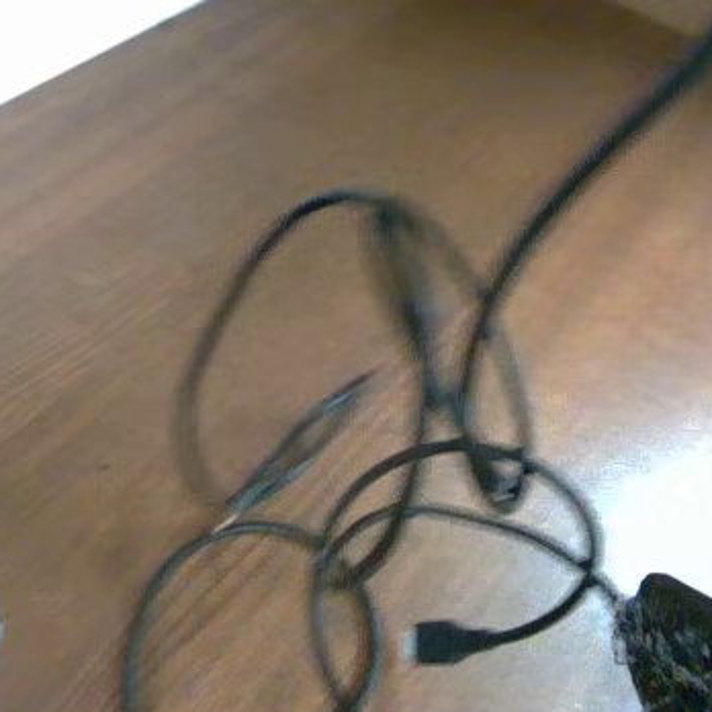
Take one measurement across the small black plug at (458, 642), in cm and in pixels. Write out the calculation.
True size: about 4.6 cm
Endpoints: (410, 642), (494, 642)
Apparent size = 494 - 410 = 84 px
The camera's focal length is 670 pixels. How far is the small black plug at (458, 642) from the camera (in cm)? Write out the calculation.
Depth = focal length * true size / apparent size = 670 * 4.6 / 84 = 36.7 cm
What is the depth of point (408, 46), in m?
0.680
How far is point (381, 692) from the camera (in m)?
0.338
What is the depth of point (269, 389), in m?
0.430
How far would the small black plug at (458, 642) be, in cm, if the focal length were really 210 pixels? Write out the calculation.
Depth = focal length * true size / apparent size = 210 * 4.6 / 84 = 11.5 cm
